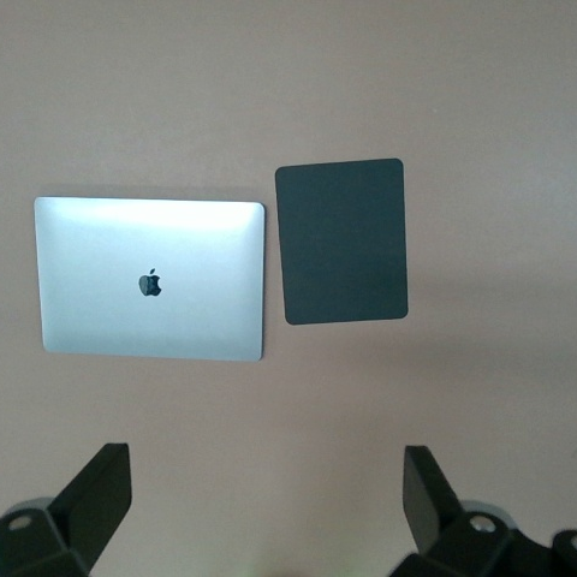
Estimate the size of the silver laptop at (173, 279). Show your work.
Physical size ≈ 30.8 cm
Edges: (38, 276), (263, 281)
Size in pixels = √((263 - 38)² + (281 - 276)²) = 225 px
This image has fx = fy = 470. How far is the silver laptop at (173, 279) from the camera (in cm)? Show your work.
Depth = focal length × physical size / size in pixels = 470 × 30.8 / 225 = 64.3 cm
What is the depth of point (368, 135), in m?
0.593
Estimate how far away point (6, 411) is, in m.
0.672
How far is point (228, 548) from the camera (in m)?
0.696
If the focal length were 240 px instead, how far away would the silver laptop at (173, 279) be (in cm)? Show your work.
Depth = focal length × physical size / size in pixels = 240 × 30.8 / 225 = 32.9 cm
